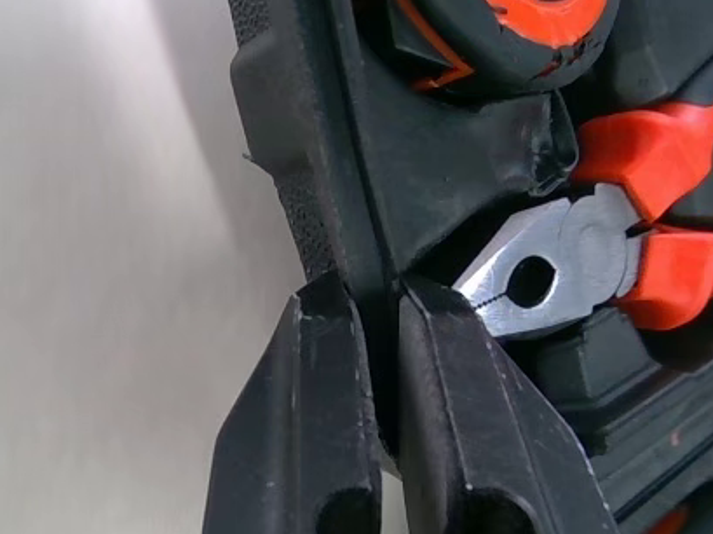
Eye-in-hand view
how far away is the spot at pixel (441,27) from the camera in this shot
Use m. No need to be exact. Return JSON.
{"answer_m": 0.09}

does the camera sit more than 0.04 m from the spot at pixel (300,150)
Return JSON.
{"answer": true}

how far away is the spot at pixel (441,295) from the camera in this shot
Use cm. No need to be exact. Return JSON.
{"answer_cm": 9}

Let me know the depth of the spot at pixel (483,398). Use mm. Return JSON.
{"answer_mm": 70}

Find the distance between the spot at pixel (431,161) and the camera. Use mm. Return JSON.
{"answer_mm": 103}

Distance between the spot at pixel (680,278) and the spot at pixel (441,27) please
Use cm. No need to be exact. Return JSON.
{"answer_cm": 7}

